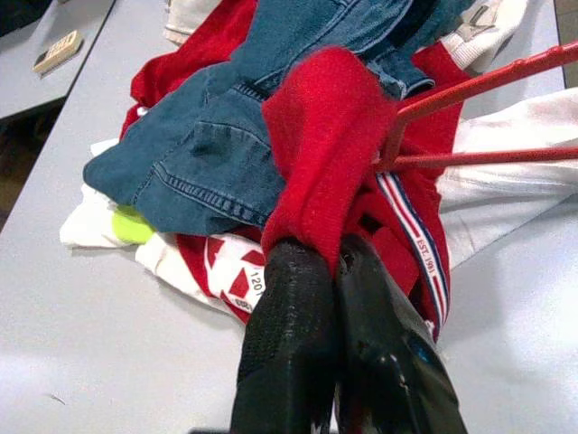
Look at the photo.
Of point x=388, y=80 and point x=162, y=133, the one with the larger depth is point x=162, y=133.
Looking through the camera, point x=391, y=225 is about 16.1 cm away.
In this image, the depth of point x=237, y=285 is roughly 24.6 cm.
Out of point x=380, y=22 and point x=41, y=48, the one further from the camera is point x=41, y=48.
Relative to the camera, point x=550, y=290 sits at a depth of 21.2 cm.
The straight-line distance between point x=388, y=80 and point x=550, y=290 is 15.9 cm.
